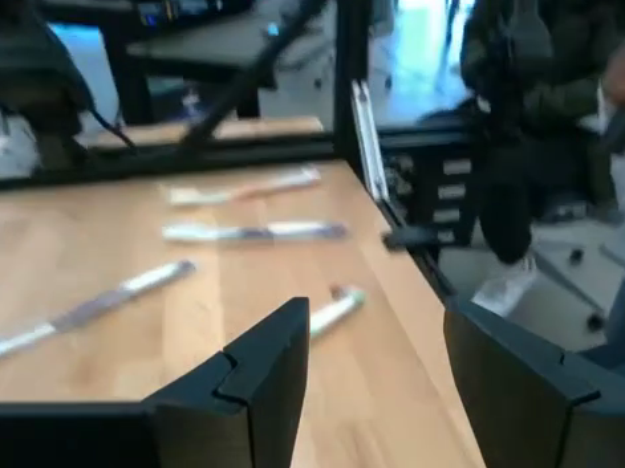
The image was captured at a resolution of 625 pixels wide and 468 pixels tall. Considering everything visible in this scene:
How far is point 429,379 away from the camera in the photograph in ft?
0.999

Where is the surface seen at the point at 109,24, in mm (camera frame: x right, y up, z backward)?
(-381, 394, -825)

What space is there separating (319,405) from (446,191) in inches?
18.21

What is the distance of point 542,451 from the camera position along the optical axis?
0.207 ft

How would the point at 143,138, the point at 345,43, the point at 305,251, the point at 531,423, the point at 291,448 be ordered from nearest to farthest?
the point at 531,423
the point at 291,448
the point at 305,251
the point at 345,43
the point at 143,138

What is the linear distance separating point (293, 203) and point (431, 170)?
246mm

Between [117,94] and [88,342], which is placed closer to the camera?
[88,342]

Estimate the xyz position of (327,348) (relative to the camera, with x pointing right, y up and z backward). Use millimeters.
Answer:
(12, -88, -330)

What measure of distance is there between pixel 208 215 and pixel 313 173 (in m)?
0.153

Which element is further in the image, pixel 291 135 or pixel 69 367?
pixel 291 135

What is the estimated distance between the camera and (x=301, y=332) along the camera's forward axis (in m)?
0.092

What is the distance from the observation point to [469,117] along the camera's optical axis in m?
0.672

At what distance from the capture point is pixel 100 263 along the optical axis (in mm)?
415

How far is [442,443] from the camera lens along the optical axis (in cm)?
26.5

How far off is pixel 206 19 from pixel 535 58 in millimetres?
841

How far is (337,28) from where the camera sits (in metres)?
0.507

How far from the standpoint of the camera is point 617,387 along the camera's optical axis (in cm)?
6.0

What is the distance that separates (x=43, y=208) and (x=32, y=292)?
0.482 feet

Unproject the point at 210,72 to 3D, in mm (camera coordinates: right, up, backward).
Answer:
(-194, 310, -834)

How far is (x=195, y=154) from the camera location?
1.840ft

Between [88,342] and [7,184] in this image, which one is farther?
[7,184]

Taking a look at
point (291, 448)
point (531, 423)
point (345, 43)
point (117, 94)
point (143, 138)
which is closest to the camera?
point (531, 423)

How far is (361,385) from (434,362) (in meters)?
0.059
